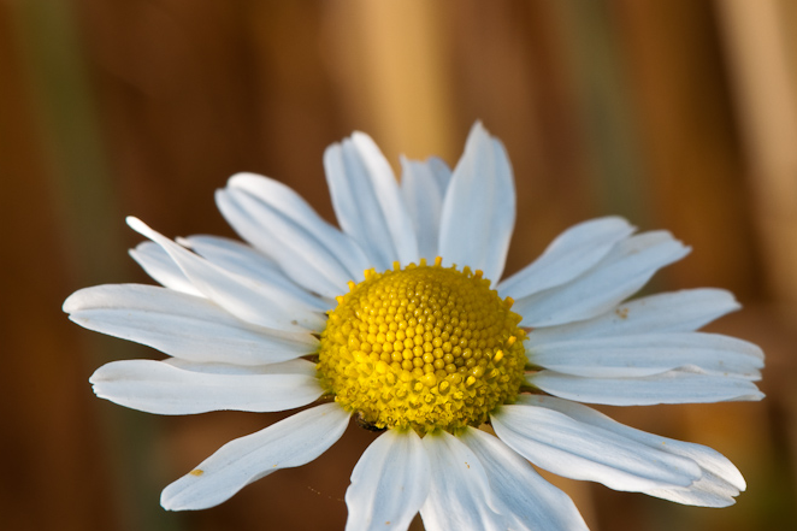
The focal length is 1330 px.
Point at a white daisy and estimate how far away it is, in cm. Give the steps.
Position in the image: (425, 355)
Opposite edges: (74, 293), (757, 399)
Apparent size = √((757 - 74)² + (399 - 293)²) = 691 px
True size ≈ 4.0 cm
Depth = focal length · true size / apparent size = 1330 · 4.0 / 691 = 7.7 cm
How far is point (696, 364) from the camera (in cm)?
7.7
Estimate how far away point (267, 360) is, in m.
0.075
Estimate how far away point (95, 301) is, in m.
0.071
